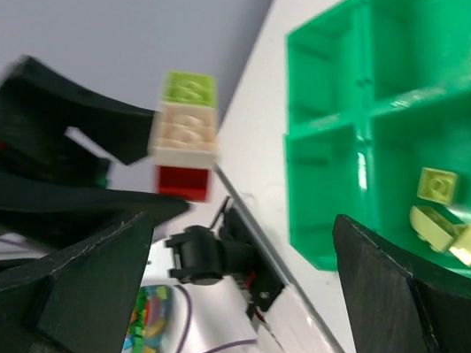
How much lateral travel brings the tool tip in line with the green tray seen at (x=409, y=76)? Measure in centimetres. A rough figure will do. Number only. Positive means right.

18

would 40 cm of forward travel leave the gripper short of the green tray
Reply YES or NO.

NO

